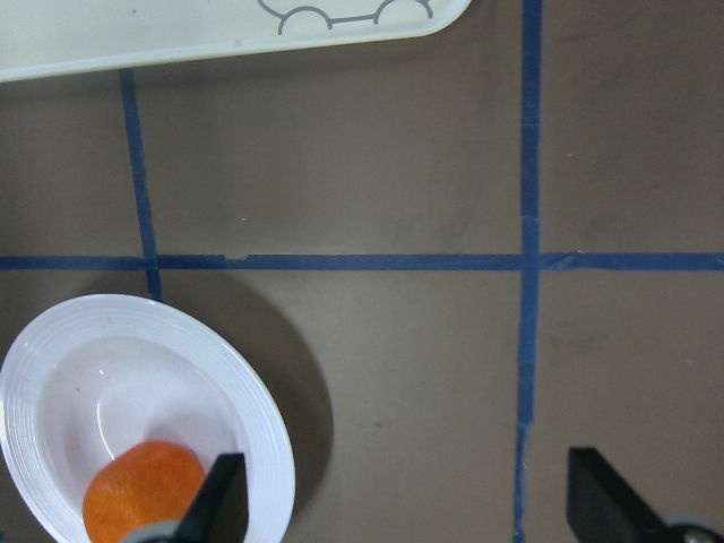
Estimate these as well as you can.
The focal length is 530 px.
From the viewpoint of this photo, the plate located at 68,352 is thirty-five centimetres away.
The camera sees the surface at 698,101 at a depth of twenty-seven centimetres.
In camera coordinates, the surface at 198,206 has a depth of thirty-four centimetres.
Between the surface at 445,178 and the surface at 68,434, the one more in the foreground is the surface at 445,178.
The surface at 635,348 is at a depth of thirty centimetres.
From where the picture was taken, the surface at 454,462 is about thirty-four centimetres away.
The surface at 342,253 lies at roughly thirty-three centimetres from the camera.
